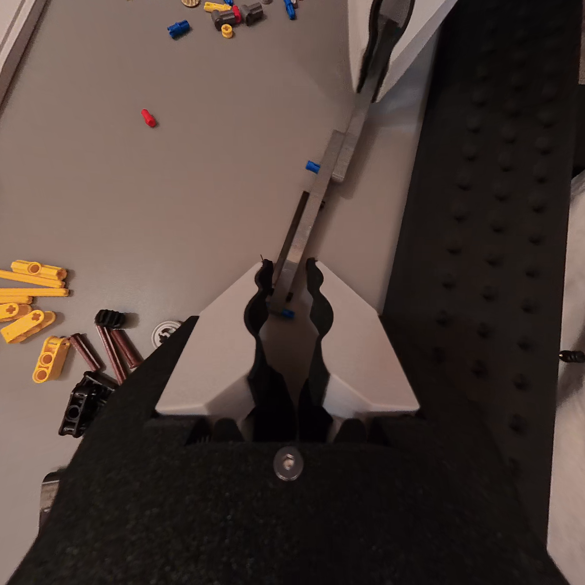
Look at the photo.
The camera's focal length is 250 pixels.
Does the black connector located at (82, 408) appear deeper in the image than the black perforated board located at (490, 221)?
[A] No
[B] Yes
A

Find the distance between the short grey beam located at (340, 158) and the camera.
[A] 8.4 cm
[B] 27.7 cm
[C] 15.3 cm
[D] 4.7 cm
C

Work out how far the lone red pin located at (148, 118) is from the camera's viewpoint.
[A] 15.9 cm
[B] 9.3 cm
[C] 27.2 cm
A

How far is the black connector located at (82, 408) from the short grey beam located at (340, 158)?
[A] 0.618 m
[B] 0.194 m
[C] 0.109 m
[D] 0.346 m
B

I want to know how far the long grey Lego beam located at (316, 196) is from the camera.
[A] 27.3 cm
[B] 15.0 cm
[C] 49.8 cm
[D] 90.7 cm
B

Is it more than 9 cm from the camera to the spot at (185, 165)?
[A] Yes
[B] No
A

